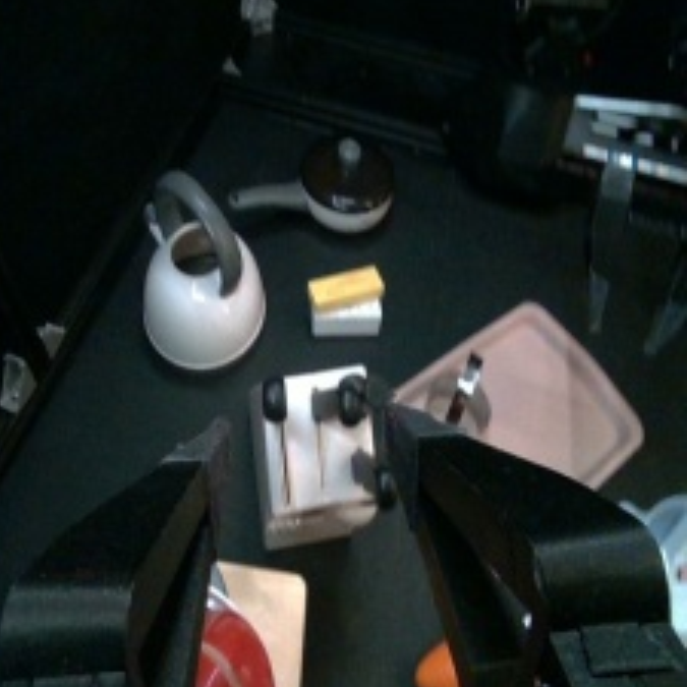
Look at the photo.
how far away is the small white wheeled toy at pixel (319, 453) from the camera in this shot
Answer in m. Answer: Close to 0.300 metres.
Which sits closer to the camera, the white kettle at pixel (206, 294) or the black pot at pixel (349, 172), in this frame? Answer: It looks like the white kettle is nearer.
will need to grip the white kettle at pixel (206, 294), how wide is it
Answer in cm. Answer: The white kettle at pixel (206, 294): about 10.3 centimetres.
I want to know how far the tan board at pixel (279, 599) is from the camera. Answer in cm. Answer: 26.4 centimetres or so.
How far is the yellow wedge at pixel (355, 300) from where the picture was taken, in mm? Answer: Roughly 478 millimetres from the viewpoint.
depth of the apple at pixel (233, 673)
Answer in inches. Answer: Approximately 6.8 inches.
